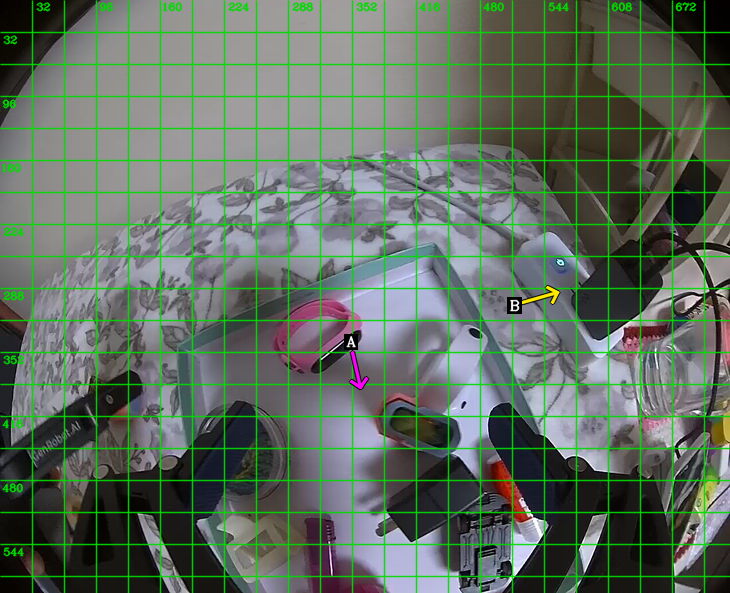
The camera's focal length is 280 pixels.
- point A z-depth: 19.5 cm.
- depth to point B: 18.3 cm.
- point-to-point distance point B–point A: 16.8 cm.
